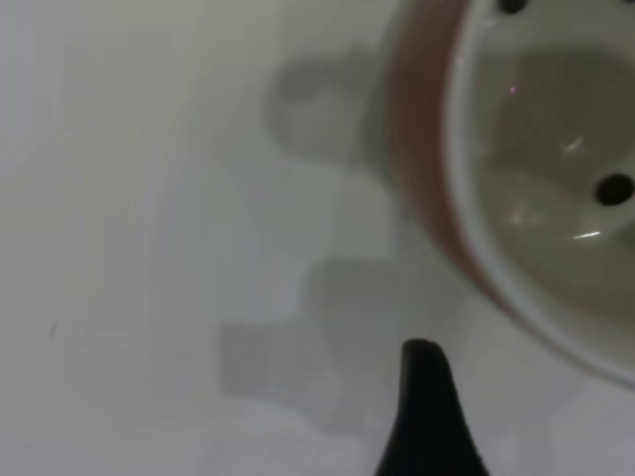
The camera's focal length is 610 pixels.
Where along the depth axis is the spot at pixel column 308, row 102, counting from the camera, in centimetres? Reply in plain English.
The range from the camera to the spot at pixel column 308, row 102 is 18.3 centimetres.
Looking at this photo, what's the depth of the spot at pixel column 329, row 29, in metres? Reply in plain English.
The estimated depth of the spot at pixel column 329, row 29 from the camera is 0.177 metres.
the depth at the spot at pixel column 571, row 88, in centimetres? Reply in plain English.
Measured from the camera, the spot at pixel column 571, row 88 is 17.5 centimetres away.
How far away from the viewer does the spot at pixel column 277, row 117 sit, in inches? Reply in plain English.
Along the camera's viewing axis, the spot at pixel column 277, row 117 is 7.3 inches out.
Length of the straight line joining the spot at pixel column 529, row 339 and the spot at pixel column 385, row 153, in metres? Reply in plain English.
Between the spot at pixel column 529, row 339 and the spot at pixel column 385, row 153, the distance is 0.073 metres.
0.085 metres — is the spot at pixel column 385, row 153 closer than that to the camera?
No
